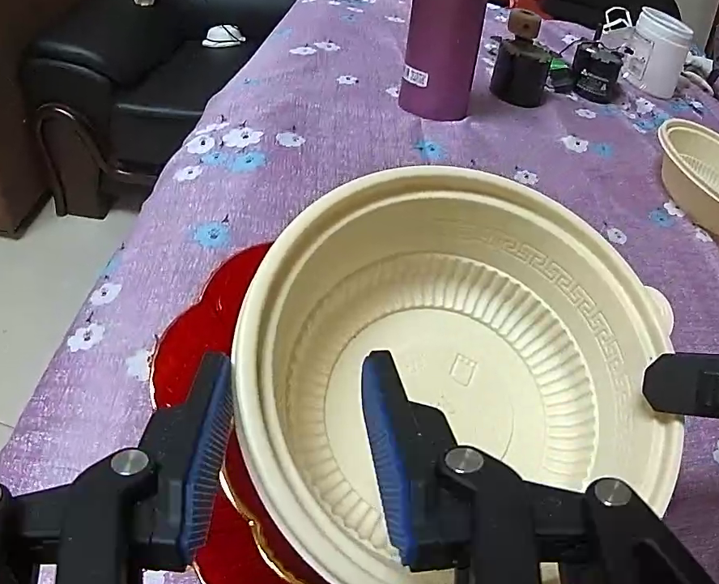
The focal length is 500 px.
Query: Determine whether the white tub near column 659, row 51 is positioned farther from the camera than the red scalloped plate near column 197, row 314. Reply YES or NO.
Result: YES
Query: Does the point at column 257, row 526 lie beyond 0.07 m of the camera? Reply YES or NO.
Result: YES
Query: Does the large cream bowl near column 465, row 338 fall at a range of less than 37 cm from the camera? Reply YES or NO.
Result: YES
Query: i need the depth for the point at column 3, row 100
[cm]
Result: 98.6 cm
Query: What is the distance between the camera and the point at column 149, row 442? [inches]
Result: 3.5 in
